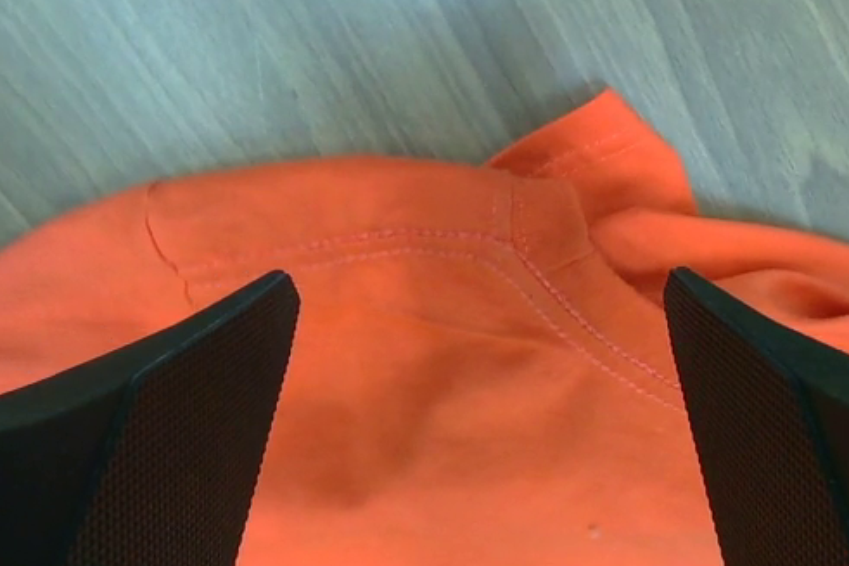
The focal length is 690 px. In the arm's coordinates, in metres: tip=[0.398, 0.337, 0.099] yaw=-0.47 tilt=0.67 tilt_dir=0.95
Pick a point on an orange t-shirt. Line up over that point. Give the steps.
Orange t-shirt: pixel (481, 445)
Going straight down, the gripper lands at: (462, 225)
Gap right in the picture ≈ 0.005 m
Gap up in the picture ≈ -0.077 m
Picture right, in the arm's axes = (cos(yaw), sin(yaw)) = (cos(-0.47), sin(-0.47)) = (0.892, -0.453)
Picture up, in the arm's axes = (-sin(yaw), cos(yaw)) = (0.453, 0.892)
Move = gap right × picture right + gap up × picture up = 0.005 × (0.892, -0.453) + (-0.077) × (0.453, 0.892) = (-0.030, -0.071) m
Target = tip + move = (0.398, 0.337) + (-0.030, -0.071) = (0.368, 0.266) m
Distance to move = √((-0.030)² + (-0.071)²) = 0.077 m
Already lined up (within 0.02 m)? 0.077 ≥ 0.02, so no
